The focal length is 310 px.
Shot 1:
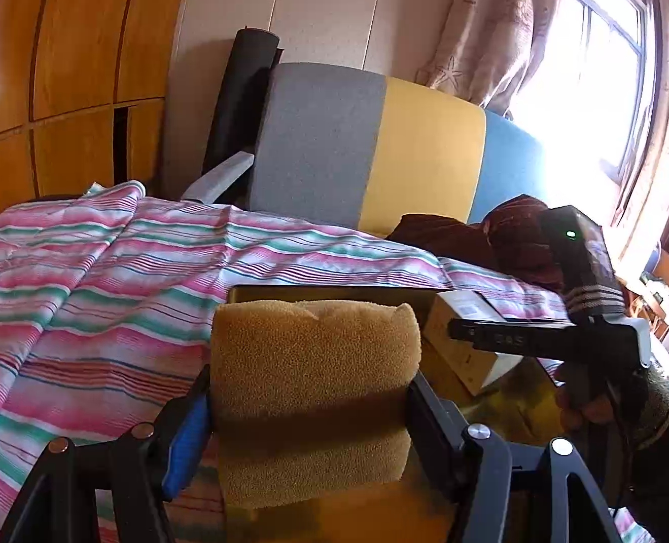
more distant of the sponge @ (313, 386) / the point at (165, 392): the point at (165, 392)
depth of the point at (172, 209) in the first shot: 45.8 centimeters
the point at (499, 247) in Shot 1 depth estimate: 57.7 centimeters
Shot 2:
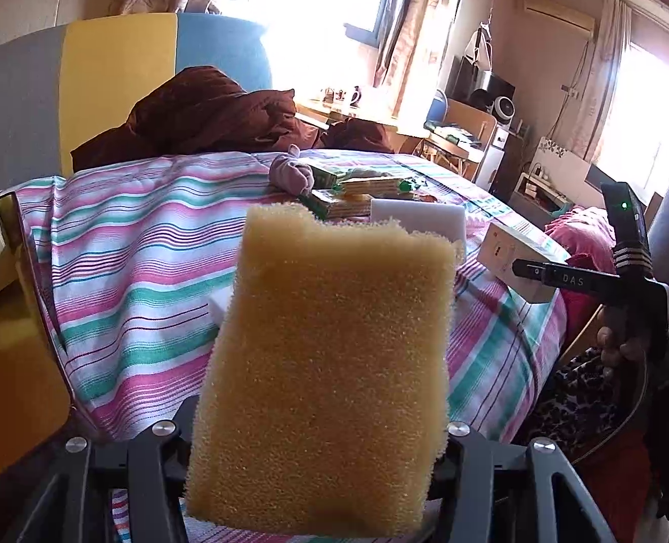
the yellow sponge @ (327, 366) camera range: 6.3 centimeters
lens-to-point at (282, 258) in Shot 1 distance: 40.2 centimeters
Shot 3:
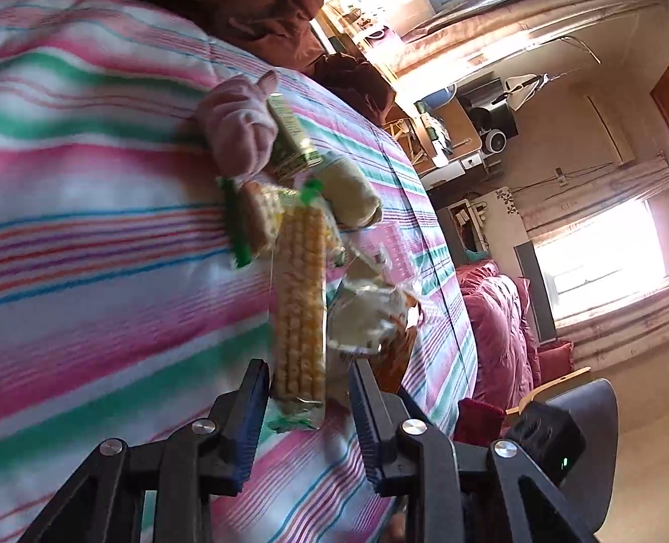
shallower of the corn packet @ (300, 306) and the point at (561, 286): the corn packet @ (300, 306)
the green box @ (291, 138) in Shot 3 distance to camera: 21.7 centimeters
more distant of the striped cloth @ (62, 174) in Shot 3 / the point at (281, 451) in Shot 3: the point at (281, 451) in Shot 3
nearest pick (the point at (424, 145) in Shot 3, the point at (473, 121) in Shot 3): the point at (424, 145) in Shot 3
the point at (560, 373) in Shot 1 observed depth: 15.4 centimeters
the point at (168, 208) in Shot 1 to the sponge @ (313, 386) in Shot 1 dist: 47.8 centimeters
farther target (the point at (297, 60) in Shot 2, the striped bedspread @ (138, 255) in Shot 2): the point at (297, 60) in Shot 2
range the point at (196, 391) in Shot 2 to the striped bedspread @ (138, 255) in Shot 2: 12.3 centimeters
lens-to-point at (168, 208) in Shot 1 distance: 46.2 centimeters
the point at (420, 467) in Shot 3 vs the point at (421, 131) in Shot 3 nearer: the point at (420, 467) in Shot 3
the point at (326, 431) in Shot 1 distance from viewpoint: 9.6 centimeters
